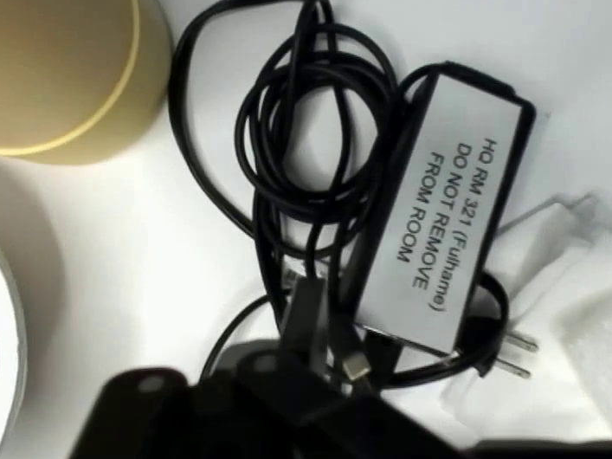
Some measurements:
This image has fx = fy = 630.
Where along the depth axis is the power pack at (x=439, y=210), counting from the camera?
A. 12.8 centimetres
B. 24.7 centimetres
B
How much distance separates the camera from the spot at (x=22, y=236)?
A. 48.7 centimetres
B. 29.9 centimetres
B
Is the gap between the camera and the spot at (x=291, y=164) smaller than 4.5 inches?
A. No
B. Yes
A
